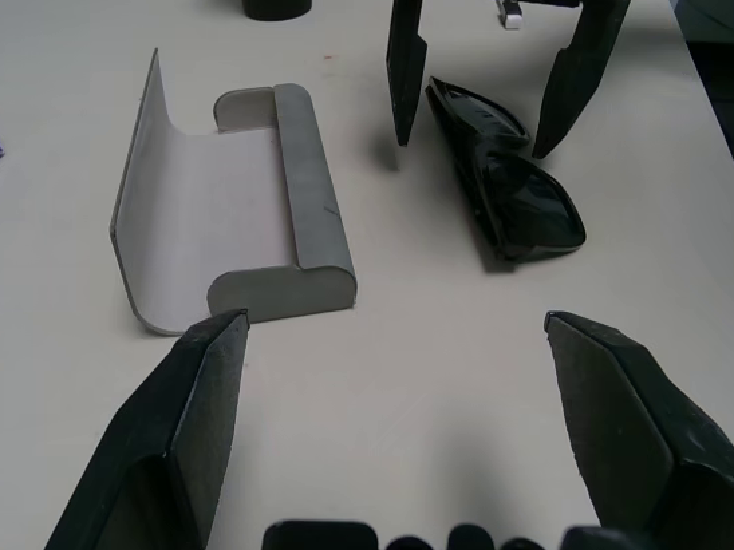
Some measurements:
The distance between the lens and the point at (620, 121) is 307mm.
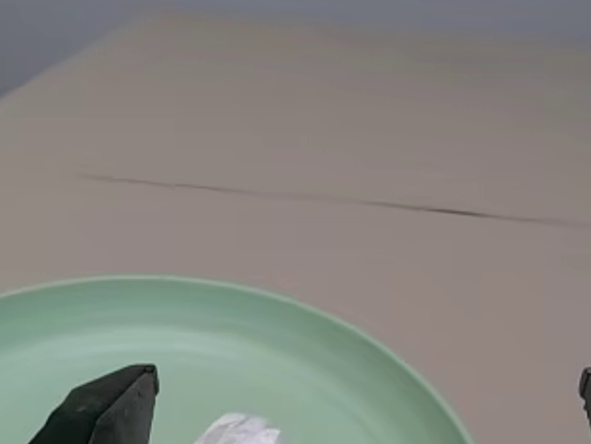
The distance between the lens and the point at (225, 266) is 376mm.
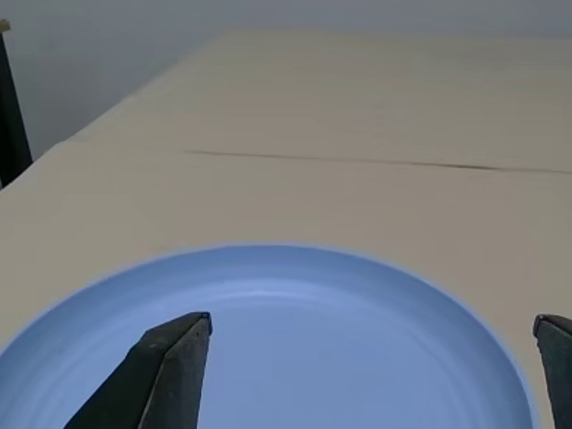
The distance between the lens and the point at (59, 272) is 317mm.
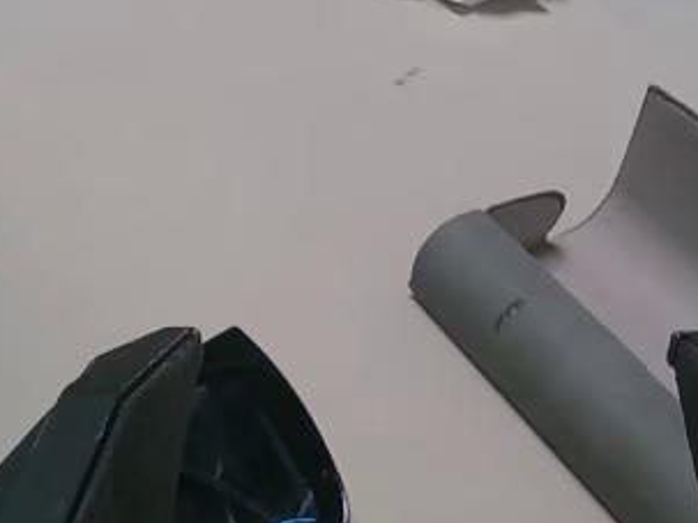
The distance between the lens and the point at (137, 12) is 354mm.
